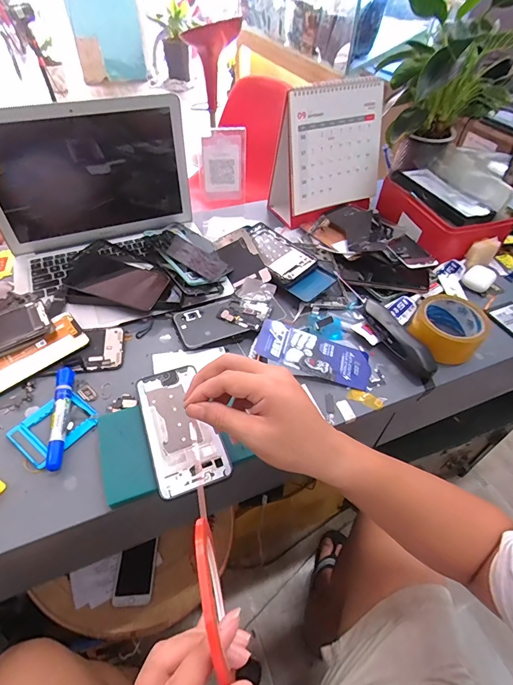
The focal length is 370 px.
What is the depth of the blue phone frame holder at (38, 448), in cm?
43.3
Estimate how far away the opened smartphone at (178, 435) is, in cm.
42.1
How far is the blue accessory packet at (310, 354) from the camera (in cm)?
51.2
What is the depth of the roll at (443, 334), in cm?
53.1
